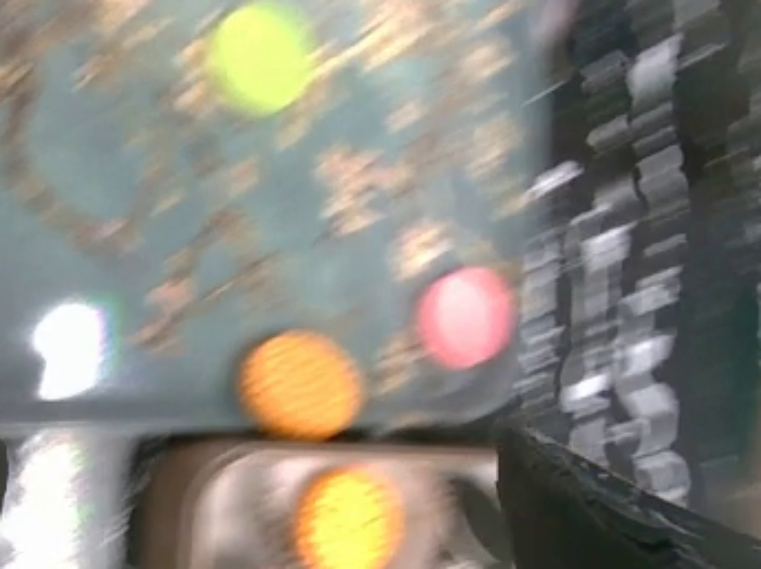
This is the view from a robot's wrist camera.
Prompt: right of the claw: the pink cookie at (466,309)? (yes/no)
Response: Yes

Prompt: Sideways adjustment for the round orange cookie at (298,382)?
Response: Right: 0.014 meters

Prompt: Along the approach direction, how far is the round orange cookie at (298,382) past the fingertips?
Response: Approx. 0.127 meters

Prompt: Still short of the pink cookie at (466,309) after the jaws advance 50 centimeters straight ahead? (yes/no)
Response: No

